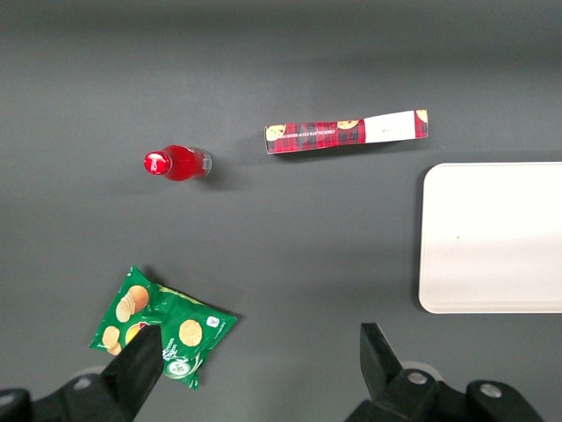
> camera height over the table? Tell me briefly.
The camera is at 58.7 cm.
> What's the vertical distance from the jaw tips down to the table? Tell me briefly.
The drop is 43.2 cm.
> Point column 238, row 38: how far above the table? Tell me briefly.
Its height is 0.0 cm.
